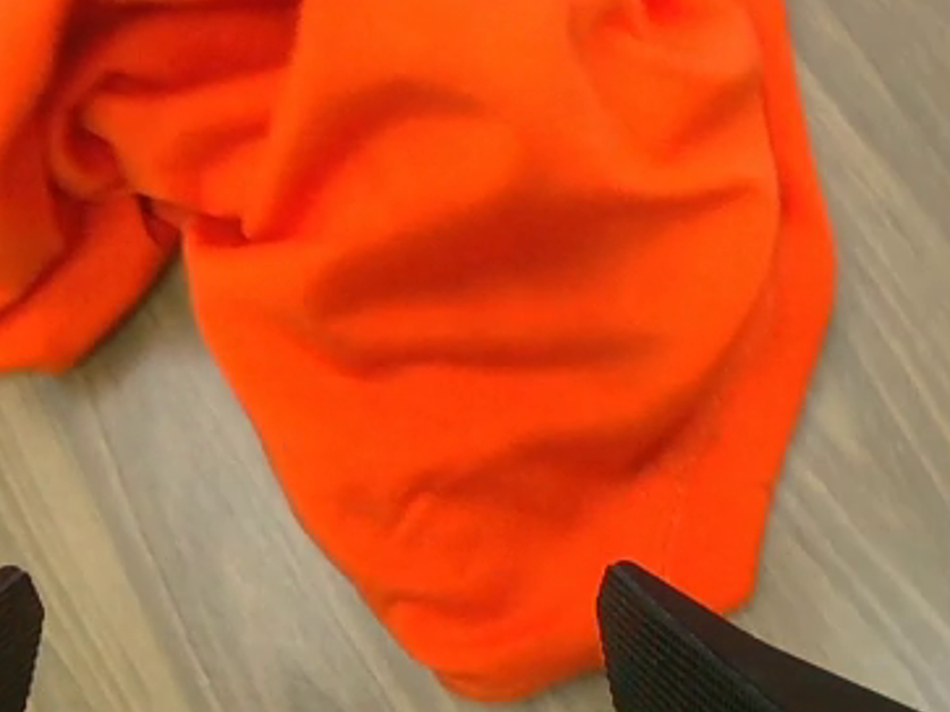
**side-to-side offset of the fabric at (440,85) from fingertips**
2.2 centimetres right

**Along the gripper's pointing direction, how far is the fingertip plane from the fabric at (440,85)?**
9.5 centimetres

